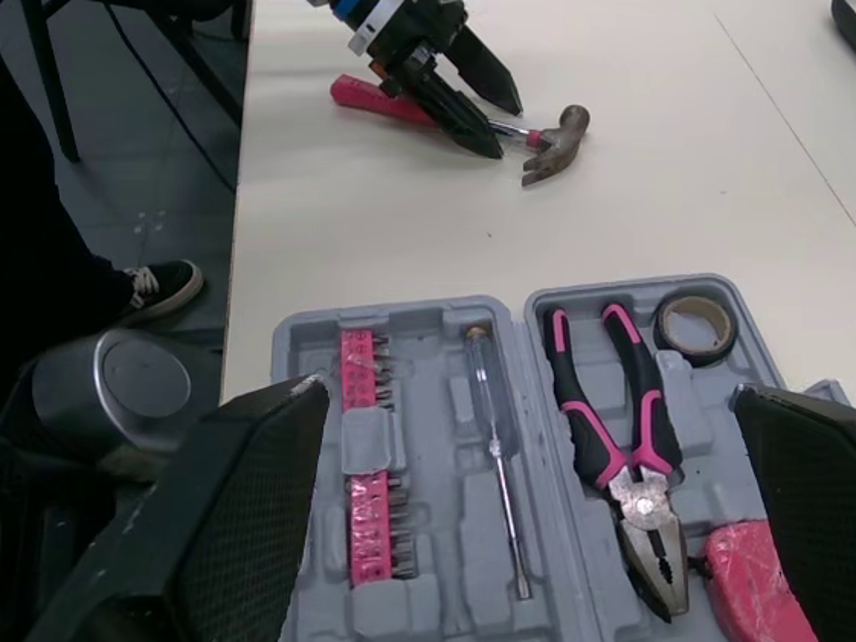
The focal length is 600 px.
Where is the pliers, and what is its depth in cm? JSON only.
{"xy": [632, 482], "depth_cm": 27.0}
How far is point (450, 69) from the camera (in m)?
0.451
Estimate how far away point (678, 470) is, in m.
0.277
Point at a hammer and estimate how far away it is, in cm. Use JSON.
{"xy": [557, 145], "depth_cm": 39.6}
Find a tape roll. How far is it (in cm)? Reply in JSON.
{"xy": [693, 305], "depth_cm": 32.8}
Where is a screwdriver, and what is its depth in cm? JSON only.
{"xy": [493, 412], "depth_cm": 29.1}
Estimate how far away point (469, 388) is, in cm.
30.0
